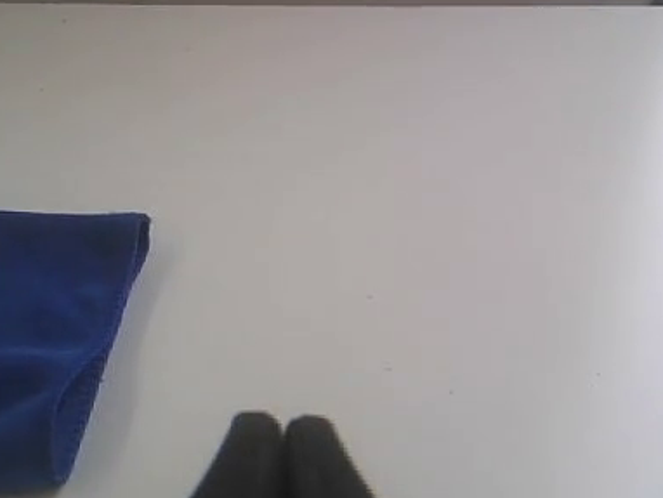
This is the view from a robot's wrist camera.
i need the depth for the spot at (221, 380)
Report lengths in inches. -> approximately 13.8 inches
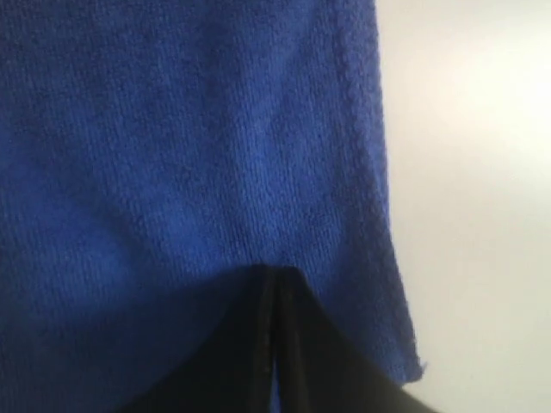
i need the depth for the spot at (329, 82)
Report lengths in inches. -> approximately 4.4 inches
